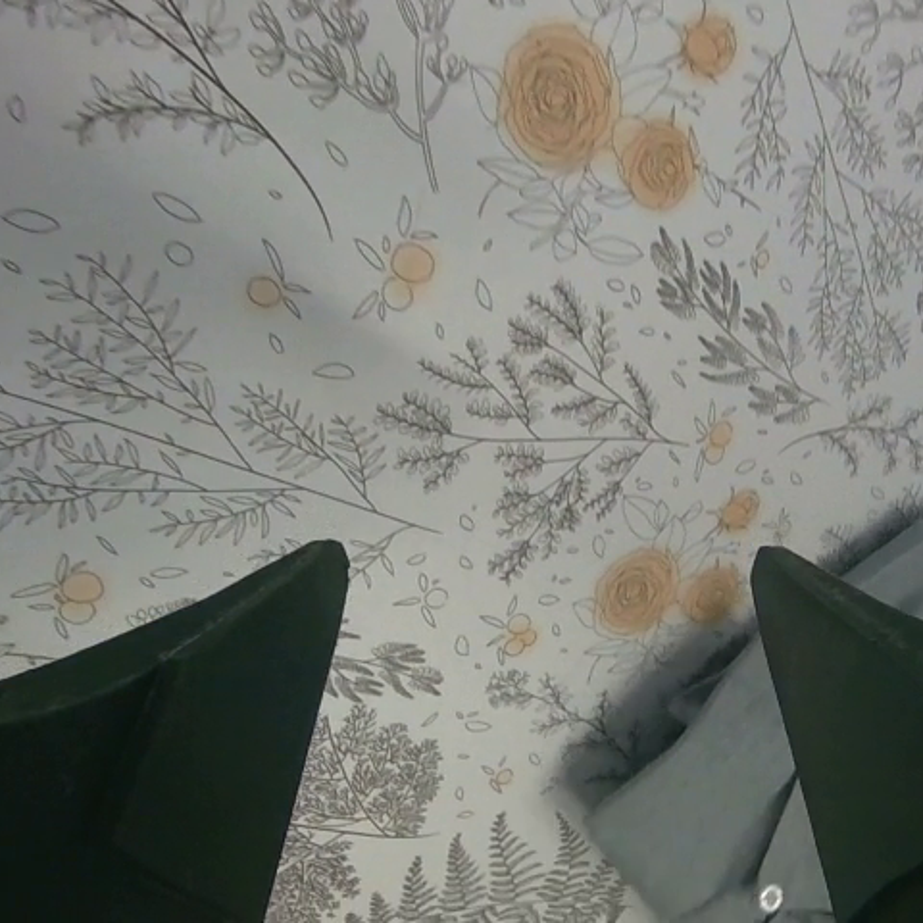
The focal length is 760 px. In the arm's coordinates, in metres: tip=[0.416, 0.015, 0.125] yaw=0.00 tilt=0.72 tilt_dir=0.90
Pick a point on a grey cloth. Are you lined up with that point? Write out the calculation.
Grey cloth: at (708, 827)
Going straight down, the gripper lands at: (393, 429)
Gap right in the image ≈ 0.118 m
Gap up in the image ≈ -0.187 m
Image right, in the arm's axes = (cos(yaw), sin(yaw)) = (cos(0.00), sin(0.00)) = (1.000, 0.000)
Image up, in the arm's axes = (-sin(yaw), cos(yaw)) = (0.000, 1.000)
Move = gap right × image right + gap up × image up = 0.118 × (1.000, 0.000) + (-0.187) × (0.000, 1.000) = (0.118, -0.187) m
Goal = tip + move = (0.416, 0.015) + (0.118, -0.187) = (0.534, -0.172) m
Length of the move = √(0.118² + (-0.187)²) = 0.221 m
Lined up (within 0.02 m)? 0.221 ≥ 0.02, so no
